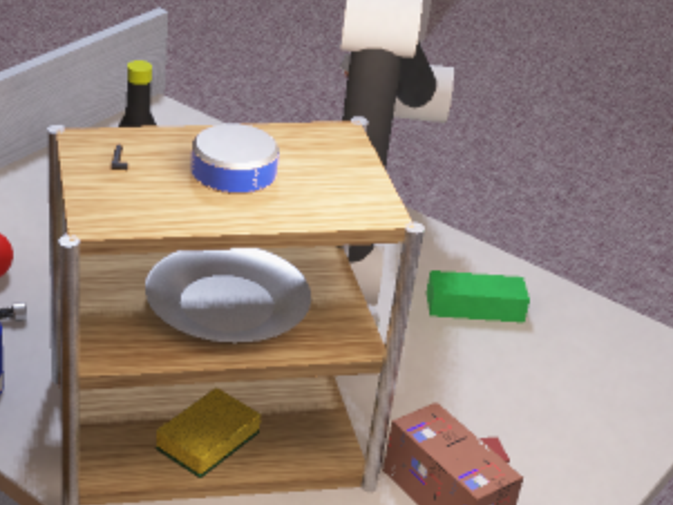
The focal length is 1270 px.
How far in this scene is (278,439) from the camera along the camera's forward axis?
1.414 meters

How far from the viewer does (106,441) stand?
1.375 metres

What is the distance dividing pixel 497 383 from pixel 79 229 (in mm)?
630

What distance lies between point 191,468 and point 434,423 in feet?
0.868

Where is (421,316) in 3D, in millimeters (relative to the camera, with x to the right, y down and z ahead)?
(108, 83, 1665)

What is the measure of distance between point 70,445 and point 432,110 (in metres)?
0.701

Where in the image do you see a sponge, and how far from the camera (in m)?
[209,432], 1.364 m

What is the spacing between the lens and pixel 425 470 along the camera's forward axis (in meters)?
1.351

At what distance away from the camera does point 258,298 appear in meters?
1.350

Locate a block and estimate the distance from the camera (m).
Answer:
(477, 296), 1.652 m

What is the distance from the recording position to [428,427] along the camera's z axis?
1.372 meters

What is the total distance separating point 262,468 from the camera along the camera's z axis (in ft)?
4.503

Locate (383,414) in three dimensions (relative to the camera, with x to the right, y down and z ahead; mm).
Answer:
(47, 167, 1324)

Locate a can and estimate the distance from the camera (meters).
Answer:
(235, 159), 1.206 meters

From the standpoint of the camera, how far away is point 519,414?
152.7cm

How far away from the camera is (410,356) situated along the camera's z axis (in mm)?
1593
